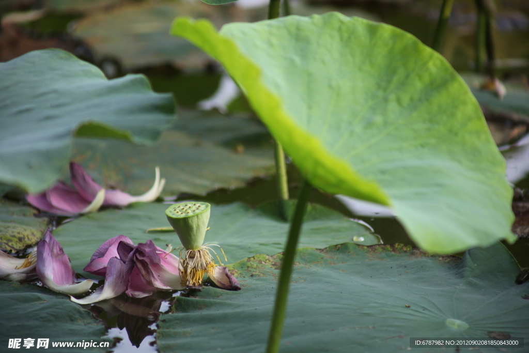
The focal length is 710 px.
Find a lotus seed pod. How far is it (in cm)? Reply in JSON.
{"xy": [190, 222], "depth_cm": 66.9}
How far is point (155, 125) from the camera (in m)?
0.54
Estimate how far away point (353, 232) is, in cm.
83.7
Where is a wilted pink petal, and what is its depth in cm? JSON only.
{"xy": [57, 267], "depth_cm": 68.9}
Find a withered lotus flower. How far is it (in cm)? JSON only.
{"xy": [131, 270], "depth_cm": 68.5}
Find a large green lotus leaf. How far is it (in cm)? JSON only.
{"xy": [372, 121], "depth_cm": 58.2}
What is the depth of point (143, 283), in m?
0.70
